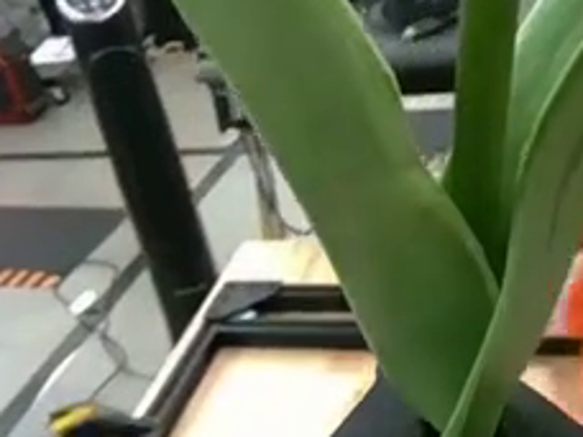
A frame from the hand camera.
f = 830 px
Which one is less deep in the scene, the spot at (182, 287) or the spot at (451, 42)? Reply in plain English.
The closer one is the spot at (451, 42).
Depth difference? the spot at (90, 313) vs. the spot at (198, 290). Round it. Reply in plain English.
It's 0.7 metres deeper.
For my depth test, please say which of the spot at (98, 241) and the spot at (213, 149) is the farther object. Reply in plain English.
The spot at (213, 149) lies farther out.
